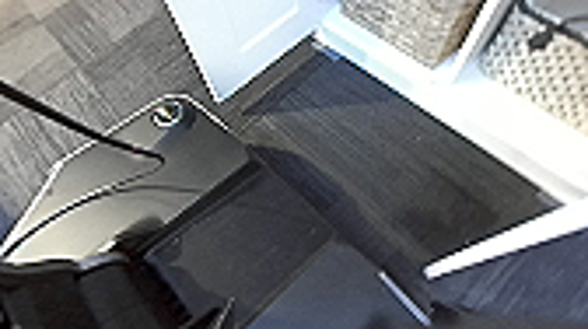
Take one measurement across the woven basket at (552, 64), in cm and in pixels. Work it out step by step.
Actual size: about 13.3 cm
Opposite edges: (530, 100), (567, 41)
Size in the image = sqrt((567 - 530)^2 + (100 - 41)^2) = 70 px
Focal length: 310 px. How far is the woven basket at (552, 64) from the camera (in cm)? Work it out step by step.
Depth = focal length * actual size / size in the image = 310 * 13.3 / 70 = 58.9 cm
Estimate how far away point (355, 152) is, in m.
0.777
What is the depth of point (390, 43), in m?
0.771
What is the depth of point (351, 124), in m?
0.809
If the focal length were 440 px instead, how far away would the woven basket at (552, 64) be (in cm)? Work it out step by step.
Depth = focal length * actual size / size in the image = 440 * 13.3 / 70 = 83.6 cm
